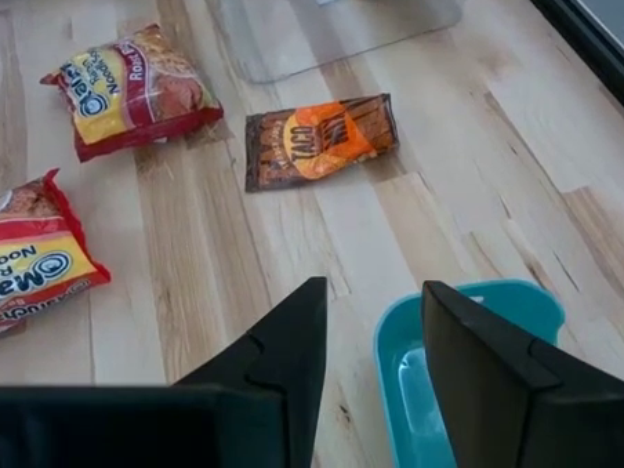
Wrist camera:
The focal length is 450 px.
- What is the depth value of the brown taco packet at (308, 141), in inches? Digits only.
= 14.4
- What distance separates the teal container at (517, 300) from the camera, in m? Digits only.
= 0.252
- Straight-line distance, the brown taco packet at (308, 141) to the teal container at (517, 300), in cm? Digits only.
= 20.0
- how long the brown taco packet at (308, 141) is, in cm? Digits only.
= 12.1
